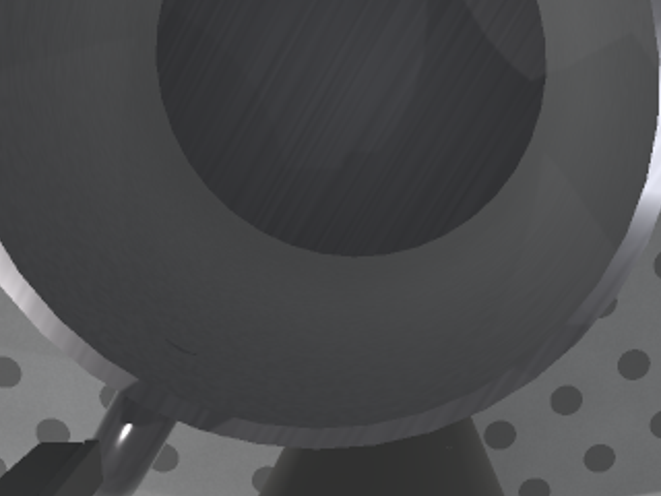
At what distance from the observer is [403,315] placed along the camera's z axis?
0.151 metres

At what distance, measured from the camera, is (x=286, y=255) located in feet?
0.616

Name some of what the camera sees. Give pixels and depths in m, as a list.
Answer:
- mug (300, 75): 0.186 m

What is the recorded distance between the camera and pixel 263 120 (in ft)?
0.622

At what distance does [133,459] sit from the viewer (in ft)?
0.424

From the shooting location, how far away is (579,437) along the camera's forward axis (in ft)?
0.678
